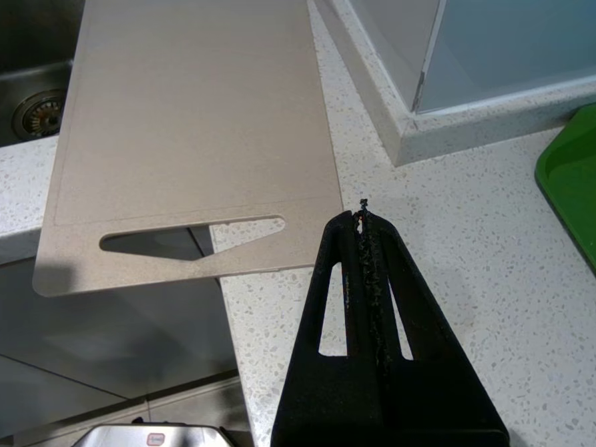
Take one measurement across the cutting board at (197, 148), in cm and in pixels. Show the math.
Real span: about 24.6 cm
Edge pixels: (57, 148), (332, 148)
Apparent span = 332 - 57 = 275 px
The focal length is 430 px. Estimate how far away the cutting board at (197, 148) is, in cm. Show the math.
Distance = focal length * real span / apparent span = 430 * 24.6 / 275 = 38.5 cm
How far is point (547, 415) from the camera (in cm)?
28.5
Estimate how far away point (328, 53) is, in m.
0.431
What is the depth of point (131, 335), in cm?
63.4
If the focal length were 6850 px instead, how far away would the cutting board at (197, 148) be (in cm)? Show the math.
Distance = focal length * real span / apparent span = 6850 * 24.6 / 275 = 612.8 cm
